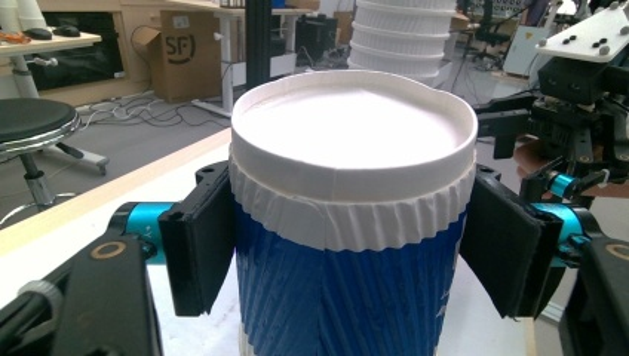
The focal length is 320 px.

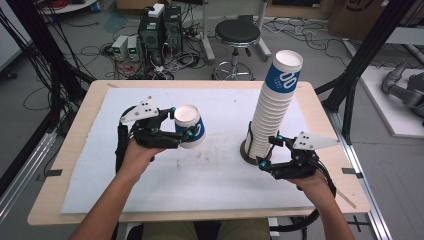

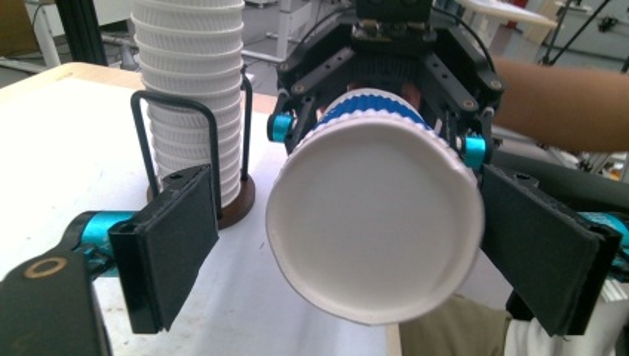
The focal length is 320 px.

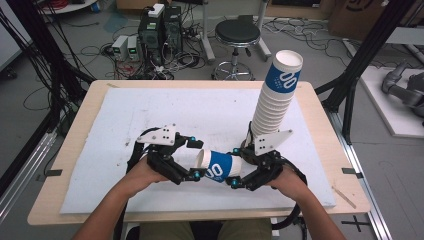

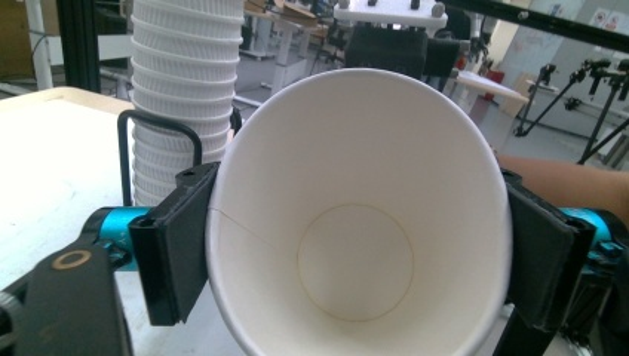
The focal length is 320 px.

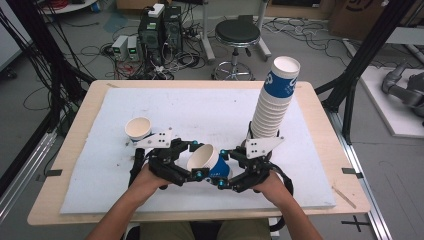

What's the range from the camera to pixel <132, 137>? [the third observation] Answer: 0.41 meters
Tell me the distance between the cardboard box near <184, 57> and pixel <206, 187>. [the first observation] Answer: 2.66 meters
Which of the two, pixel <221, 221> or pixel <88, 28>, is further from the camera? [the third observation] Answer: pixel <88, 28>
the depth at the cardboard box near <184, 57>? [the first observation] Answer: 2.40 meters
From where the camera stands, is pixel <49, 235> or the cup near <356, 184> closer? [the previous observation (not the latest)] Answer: the cup near <356, 184>
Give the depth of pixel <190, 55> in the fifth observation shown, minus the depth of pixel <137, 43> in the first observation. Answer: -2.16 meters
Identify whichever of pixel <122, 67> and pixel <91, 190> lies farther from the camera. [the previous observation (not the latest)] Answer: pixel <122, 67>
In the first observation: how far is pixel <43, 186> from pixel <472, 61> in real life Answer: 5.40 meters
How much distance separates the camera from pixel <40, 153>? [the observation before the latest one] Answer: 0.38 meters
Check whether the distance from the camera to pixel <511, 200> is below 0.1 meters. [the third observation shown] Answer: yes
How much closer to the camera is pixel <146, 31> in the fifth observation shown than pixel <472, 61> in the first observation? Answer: 4.69 meters
